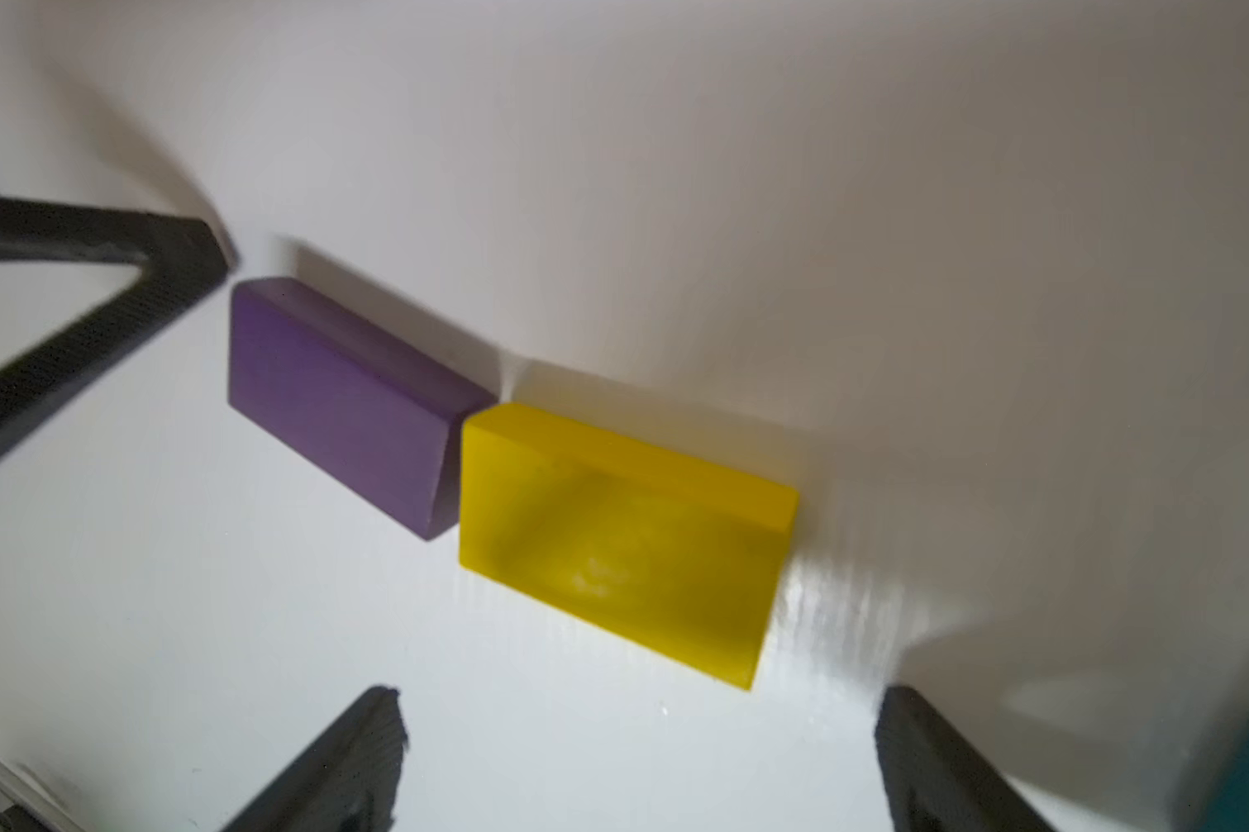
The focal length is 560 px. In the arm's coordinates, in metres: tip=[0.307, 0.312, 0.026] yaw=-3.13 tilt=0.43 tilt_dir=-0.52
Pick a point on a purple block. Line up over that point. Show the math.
Purple block: at (346, 405)
Going straight down, the gripper lands at: (671, 652)
Offset right in the image ≈ -0.064 m
Offset up in the image ≈ 0.046 m
Image right, in the arm's axes = (cos(yaw), sin(yaw)) = (cos(-3.13), sin(-3.13)) = (-1.000, -0.012)
Image up, in the arm's axes = (-sin(yaw), cos(yaw)) = (0.012, -1.000)
Move = offset right × image right + offset up × image up = -0.064 × (-1.000, -0.012) + 0.046 × (0.012, -1.000) = (0.065, -0.045) m
Target = tip + move = (0.307, 0.312) + (0.065, -0.045) = (0.372, 0.267) m
Distance to move = √(0.065² + (-0.045)²) = 0.079 m
Lined up before moving (within 0.02 m)? 0.079 ≥ 0.02, so no
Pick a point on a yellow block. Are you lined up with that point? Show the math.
Yellow block: at (621, 540)
Going straight down, the gripper lands at: (671, 652)
Offset right in the image ≈ -0.005 m
Offset up in the image ≈ 0.030 m
Image right, in the arm's axes = (cos(yaw), sin(yaw)) = (cos(-3.13), sin(-3.13)) = (-1.000, -0.012)
Image up, in the arm's axes = (-sin(yaw), cos(yaw)) = (0.012, -1.000)
Move = offset right × image right + offset up × image up = -0.005 × (-1.000, -0.012) + 0.030 × (0.012, -1.000) = (0.005, -0.030) m
Target = tip + move = (0.307, 0.312) + (0.005, -0.030) = (0.312, 0.282) m
Distance to move = √(0.005² + (-0.030)²) = 0.030 m
Lined up (within 0.02 m)? 0.030 ≥ 0.02, so no
